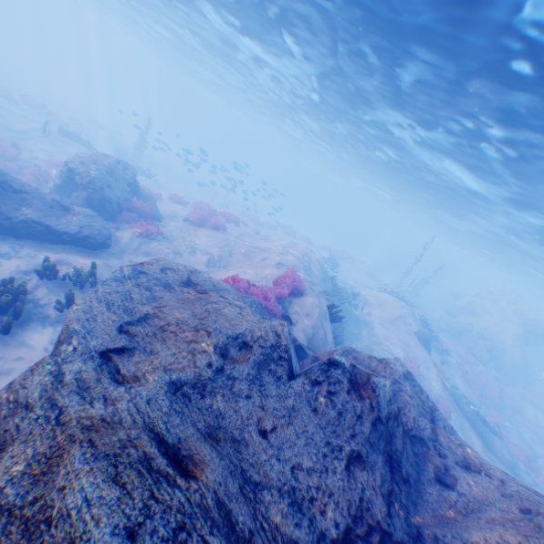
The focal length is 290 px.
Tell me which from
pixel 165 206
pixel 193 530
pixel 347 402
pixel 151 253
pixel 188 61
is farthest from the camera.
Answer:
pixel 188 61

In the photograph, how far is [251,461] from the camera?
149 inches

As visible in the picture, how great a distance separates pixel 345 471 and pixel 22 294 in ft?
29.1

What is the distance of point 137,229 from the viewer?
42.9ft

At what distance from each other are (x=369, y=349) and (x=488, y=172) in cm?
1238

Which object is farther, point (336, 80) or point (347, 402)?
point (336, 80)

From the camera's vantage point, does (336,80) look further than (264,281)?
Yes

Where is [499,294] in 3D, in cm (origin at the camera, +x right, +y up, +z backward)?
(2840, -282, -3590)

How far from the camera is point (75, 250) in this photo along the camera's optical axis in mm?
10798

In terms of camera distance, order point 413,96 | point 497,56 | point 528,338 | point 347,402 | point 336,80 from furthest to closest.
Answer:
point 528,338 > point 336,80 > point 413,96 > point 497,56 > point 347,402

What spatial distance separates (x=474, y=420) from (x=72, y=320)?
20.8 metres

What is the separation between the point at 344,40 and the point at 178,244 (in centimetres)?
1192

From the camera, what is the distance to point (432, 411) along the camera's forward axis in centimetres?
714

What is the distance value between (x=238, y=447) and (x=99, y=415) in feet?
5.80

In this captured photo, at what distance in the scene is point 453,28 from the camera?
357 inches

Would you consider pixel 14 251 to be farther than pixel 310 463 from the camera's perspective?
Yes

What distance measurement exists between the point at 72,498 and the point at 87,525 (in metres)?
0.24

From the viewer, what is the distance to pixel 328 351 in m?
8.05

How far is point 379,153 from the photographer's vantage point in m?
26.7

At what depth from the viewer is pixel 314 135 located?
36258mm

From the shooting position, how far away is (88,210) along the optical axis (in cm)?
1168

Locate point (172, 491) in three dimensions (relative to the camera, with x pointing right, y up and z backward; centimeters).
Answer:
(-90, -200, -264)

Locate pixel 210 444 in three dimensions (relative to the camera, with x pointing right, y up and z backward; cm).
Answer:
(-77, -215, -362)
